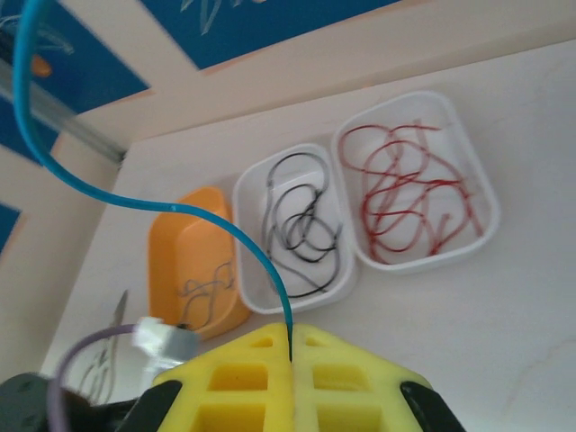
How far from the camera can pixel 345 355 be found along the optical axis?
7.3 cm

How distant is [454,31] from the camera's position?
515 millimetres

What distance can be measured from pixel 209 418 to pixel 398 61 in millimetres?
623

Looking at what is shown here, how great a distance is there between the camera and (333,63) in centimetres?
59.8

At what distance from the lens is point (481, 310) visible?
1.292ft

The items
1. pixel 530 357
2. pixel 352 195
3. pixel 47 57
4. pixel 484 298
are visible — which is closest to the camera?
pixel 530 357

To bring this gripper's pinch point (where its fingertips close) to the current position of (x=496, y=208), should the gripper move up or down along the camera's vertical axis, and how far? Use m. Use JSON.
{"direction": "up", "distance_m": 0.042}

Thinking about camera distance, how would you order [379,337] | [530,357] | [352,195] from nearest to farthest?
[530,357], [379,337], [352,195]

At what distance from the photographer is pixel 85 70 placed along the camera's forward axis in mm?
692

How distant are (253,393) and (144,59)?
0.715 metres

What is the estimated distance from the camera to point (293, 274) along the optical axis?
521 millimetres

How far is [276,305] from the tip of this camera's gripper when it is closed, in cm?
42.1

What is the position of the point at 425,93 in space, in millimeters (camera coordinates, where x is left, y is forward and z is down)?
(-190, 480, -168)

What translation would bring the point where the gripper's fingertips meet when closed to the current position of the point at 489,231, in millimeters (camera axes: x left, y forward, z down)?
(-209, 271, -17)

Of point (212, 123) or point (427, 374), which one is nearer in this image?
point (427, 374)

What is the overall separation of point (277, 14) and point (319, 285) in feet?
1.336

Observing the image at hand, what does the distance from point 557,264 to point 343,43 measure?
42.5cm

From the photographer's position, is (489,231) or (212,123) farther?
(212,123)

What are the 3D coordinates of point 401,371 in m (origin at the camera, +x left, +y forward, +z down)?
(-0.022, 0.068, 0.030)

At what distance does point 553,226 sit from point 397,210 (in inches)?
6.93

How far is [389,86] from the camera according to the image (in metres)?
0.596

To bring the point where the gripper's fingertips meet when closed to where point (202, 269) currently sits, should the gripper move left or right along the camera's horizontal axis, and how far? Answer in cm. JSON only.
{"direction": "left", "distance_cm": 14.3}

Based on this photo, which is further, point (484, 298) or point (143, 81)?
point (143, 81)

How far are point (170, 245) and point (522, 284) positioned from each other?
1.758 feet

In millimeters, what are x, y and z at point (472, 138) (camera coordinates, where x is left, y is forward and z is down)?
(-258, 488, -108)

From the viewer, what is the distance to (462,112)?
1.681ft

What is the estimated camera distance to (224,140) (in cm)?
73.6
